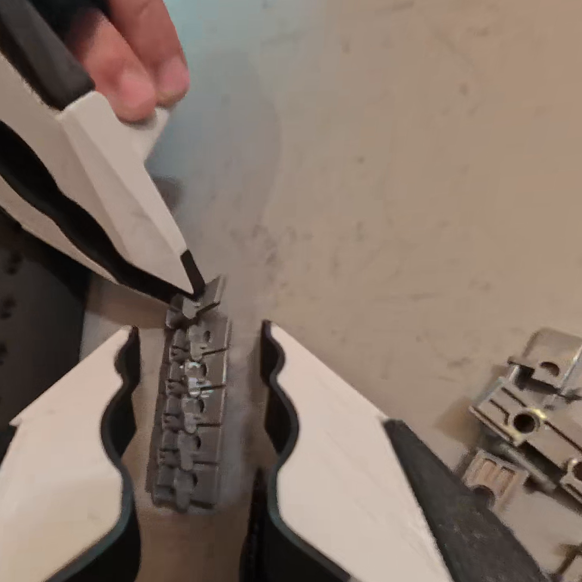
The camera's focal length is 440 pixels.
### Quick one: depth of pixel (503, 398)?
[A] 11.8 cm
[B] 6.0 cm
[C] 23.3 cm
A

### Check if pixel (79, 140) is closer to camera than pixel (229, 156).
[A] Yes
[B] No
A

### How do pixel (322, 159) and pixel (156, 160) compare, which is closer to the camera?
[A] pixel (156, 160)
[B] pixel (322, 159)
B

### What depth would a depth sensor at the camera report for pixel (211, 192)?
[A] 36.7 cm
[B] 9.9 cm
[C] 19.1 cm
C

### I'd like the distance from the camera to pixel (164, 484).
[A] 13.8 cm
[B] 26.3 cm
A

### Distance from pixel (164, 484) to pixel (79, 140)?
[A] 10.9 cm
[B] 7.4 cm
A

### How far is pixel (156, 160) to pixel (211, 192)?
[A] 3.9 cm
[B] 2.7 cm
[C] 5.5 cm
[D] 1.9 cm
A

